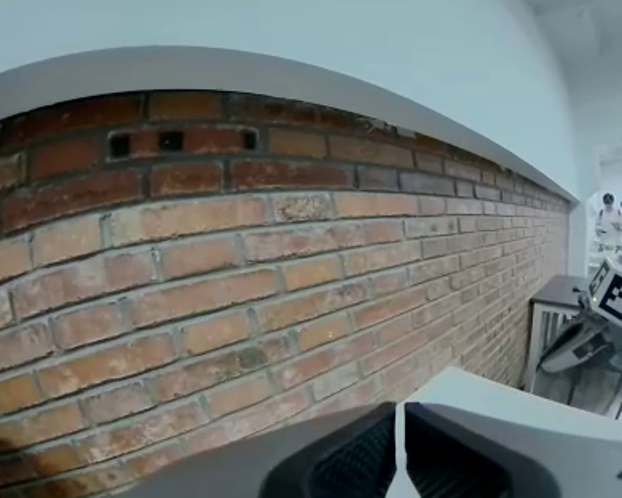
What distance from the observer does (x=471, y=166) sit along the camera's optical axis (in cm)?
68.5

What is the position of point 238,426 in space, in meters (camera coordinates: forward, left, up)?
(0.371, 0.148, -0.302)

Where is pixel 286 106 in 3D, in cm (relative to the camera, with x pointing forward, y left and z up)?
(43.2, 5.5, 25.7)

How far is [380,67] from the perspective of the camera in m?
0.339

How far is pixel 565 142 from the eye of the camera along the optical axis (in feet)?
3.571

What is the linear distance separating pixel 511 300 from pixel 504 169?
62.4cm

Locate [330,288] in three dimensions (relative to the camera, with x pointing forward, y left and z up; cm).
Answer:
(46.4, -3.6, -7.5)

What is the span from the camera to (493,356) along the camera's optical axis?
787 millimetres

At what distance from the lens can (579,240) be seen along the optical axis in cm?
156.4

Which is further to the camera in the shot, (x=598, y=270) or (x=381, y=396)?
(x=381, y=396)

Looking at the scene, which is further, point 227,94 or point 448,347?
point 448,347

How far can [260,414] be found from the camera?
1.280 feet

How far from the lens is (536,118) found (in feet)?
2.355

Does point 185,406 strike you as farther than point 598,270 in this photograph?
Yes

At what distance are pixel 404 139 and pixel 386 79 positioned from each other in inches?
9.25

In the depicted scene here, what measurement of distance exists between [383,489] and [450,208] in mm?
716

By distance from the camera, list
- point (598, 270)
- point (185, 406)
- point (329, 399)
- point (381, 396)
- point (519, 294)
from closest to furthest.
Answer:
point (598, 270) < point (185, 406) < point (329, 399) < point (381, 396) < point (519, 294)

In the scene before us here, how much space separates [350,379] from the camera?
47.2cm

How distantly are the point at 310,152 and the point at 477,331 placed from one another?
0.818m

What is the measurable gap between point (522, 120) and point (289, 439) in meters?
1.071

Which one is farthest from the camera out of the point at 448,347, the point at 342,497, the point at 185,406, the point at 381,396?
the point at 448,347

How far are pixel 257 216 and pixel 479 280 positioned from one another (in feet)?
2.470

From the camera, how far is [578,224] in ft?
5.164
